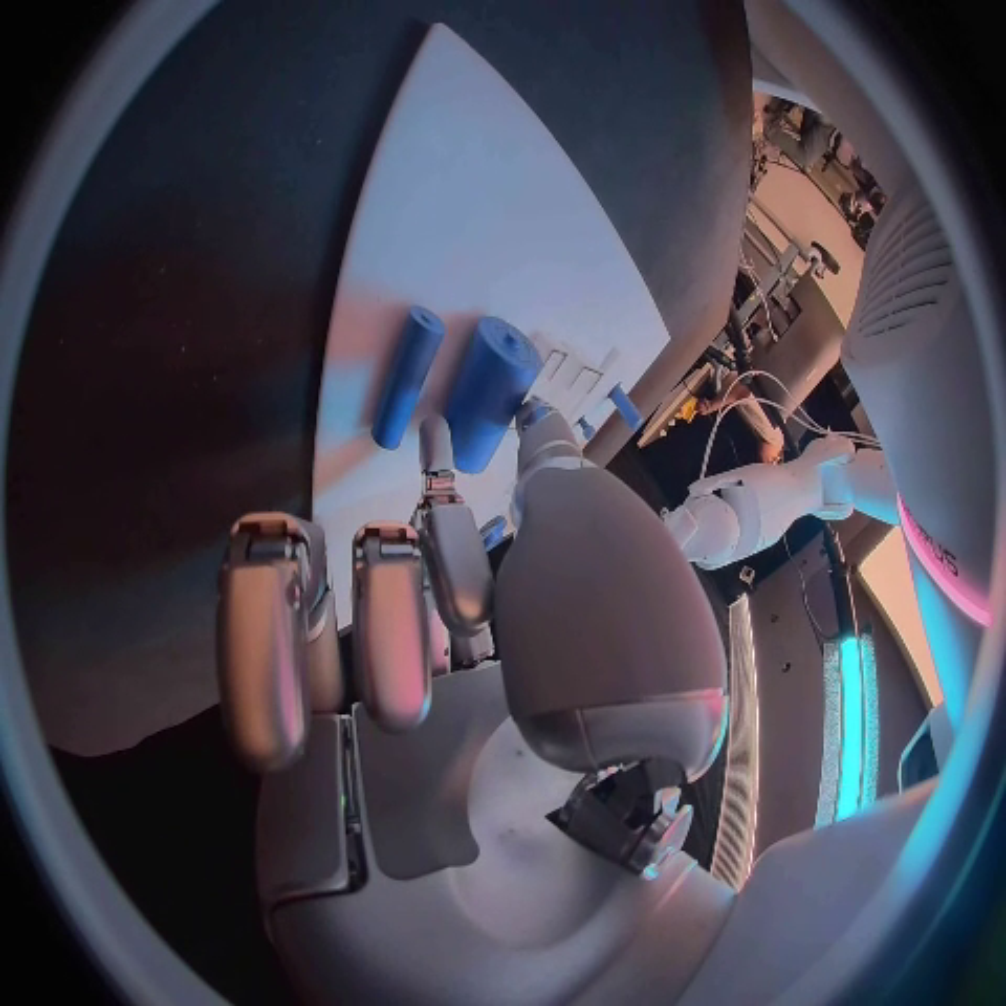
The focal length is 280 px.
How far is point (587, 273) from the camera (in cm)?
12.9
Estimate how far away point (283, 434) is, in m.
0.093
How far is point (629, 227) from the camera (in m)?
0.118
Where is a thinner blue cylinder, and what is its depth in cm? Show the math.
Pixel: (407, 376)
Edges: (377, 443), (430, 313)
Size in pixels = √((430 − 377)² + (443 − 313)²) = 140 px
Real size ≈ 4.7 cm
Distance = focal length × real size / size in pixels = 280 × 4.7 / 140 = 9.4 cm
